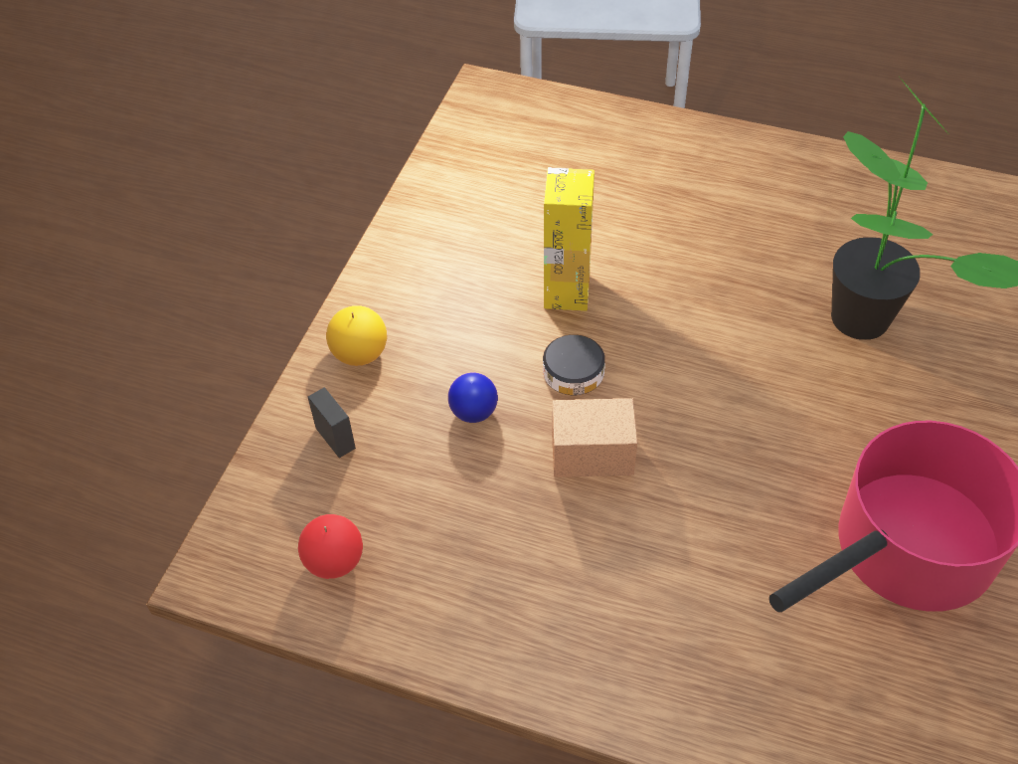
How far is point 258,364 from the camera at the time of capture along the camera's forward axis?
2.78 meters

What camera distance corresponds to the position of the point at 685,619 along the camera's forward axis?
1414mm

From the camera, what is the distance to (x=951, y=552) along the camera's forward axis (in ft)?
4.78

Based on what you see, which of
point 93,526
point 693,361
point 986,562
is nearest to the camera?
point 986,562

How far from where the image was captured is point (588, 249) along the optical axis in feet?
5.29

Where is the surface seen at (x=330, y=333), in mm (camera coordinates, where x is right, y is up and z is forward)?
(-243, 66, 1618)

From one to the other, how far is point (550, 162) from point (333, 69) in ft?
5.68

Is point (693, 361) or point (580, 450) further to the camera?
point (693, 361)

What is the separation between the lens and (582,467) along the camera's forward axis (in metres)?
1.52

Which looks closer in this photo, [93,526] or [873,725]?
[873,725]

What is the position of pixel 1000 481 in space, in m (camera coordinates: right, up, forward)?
(0.593, -0.121, 1.435)

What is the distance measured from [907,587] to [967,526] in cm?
15.5

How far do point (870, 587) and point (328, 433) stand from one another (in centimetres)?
70.2

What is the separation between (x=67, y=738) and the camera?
2.24m

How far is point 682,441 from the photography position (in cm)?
157.1

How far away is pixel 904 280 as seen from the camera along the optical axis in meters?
1.60

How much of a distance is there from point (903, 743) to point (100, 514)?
5.880 ft
